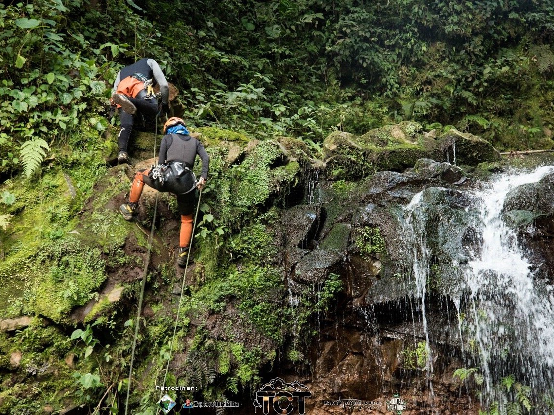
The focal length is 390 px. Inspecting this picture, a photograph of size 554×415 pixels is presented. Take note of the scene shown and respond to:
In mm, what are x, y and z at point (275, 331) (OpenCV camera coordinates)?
(-26, 1699, 5333)

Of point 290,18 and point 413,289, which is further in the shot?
point 290,18

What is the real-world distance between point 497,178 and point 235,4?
973 cm

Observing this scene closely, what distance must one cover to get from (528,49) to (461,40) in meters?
1.95

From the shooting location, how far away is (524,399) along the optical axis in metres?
4.76

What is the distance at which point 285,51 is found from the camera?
38.8 ft

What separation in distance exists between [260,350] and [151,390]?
142 centimetres

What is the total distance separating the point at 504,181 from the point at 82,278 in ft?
23.7

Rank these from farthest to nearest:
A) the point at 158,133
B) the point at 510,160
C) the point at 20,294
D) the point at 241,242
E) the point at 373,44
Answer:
the point at 373,44
the point at 510,160
the point at 158,133
the point at 241,242
the point at 20,294

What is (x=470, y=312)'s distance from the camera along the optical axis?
204 inches

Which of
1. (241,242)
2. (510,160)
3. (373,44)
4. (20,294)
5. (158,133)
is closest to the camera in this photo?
(20,294)

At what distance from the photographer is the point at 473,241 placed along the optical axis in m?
5.77

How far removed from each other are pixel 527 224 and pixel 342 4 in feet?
32.9

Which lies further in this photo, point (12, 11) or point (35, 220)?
point (12, 11)

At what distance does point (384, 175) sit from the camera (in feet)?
22.5

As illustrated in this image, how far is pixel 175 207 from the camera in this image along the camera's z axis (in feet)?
19.9

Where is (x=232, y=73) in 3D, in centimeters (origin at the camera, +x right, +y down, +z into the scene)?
(-123, -374, 1087)

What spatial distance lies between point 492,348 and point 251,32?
11.0 meters

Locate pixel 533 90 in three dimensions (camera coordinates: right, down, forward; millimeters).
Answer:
(7528, -3442, 11350)

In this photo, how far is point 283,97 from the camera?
435 inches

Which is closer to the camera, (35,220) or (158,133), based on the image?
(35,220)

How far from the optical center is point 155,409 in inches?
186

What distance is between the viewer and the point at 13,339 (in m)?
4.56
